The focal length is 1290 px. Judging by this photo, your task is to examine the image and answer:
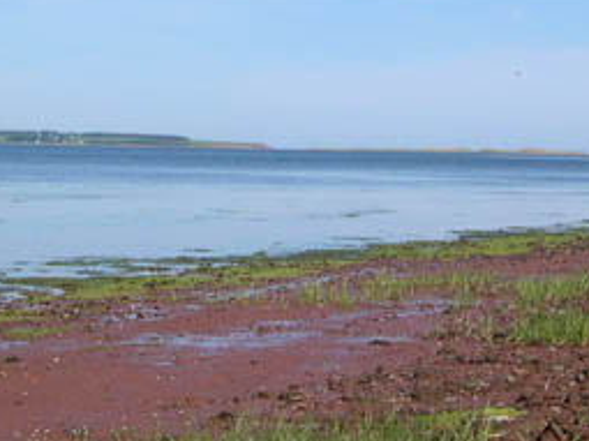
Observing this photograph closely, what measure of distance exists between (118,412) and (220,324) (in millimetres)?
5554

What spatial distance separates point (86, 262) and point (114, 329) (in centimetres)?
1155

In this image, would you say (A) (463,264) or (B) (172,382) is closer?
(B) (172,382)

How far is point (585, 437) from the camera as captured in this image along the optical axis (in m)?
9.07

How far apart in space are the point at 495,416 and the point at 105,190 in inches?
2382

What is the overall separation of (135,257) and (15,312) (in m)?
10.9

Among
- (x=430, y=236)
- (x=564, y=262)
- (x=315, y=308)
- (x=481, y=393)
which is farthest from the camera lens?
(x=430, y=236)

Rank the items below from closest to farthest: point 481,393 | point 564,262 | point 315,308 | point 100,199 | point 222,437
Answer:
point 222,437 → point 481,393 → point 315,308 → point 564,262 → point 100,199

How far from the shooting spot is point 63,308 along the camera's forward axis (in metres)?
19.0

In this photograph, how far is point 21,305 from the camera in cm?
1957

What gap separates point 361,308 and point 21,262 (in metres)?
11.7

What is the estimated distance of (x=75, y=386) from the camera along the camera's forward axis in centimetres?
1278

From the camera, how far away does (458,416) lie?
10124 millimetres

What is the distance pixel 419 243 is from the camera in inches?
1301

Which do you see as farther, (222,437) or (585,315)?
(585,315)

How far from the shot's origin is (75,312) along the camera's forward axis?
18350 millimetres

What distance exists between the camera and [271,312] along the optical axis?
715 inches

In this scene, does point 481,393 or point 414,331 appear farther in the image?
point 414,331

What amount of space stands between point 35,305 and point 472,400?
10.0 meters

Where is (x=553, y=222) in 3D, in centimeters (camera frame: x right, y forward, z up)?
(877, 4330, -8)

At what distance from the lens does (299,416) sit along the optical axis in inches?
426

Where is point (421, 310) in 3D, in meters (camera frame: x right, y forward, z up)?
(1.77, 17.93, -1.26)

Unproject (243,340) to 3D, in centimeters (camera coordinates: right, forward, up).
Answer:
(-61, 1572, -146)
